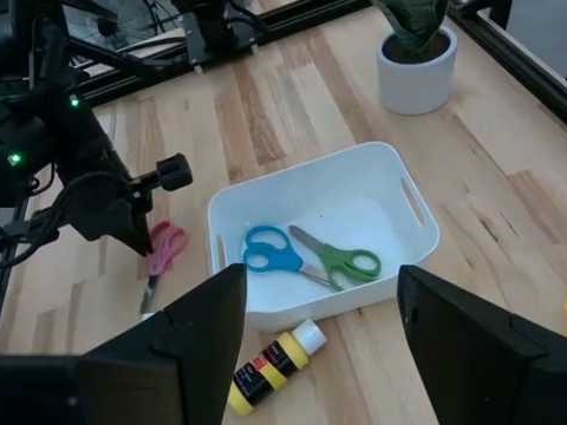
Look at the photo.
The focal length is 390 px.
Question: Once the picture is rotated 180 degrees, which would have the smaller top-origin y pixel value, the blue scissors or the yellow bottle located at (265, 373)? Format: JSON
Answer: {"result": "the yellow bottle"}

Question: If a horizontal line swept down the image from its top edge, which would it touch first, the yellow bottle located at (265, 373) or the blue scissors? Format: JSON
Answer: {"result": "the blue scissors"}

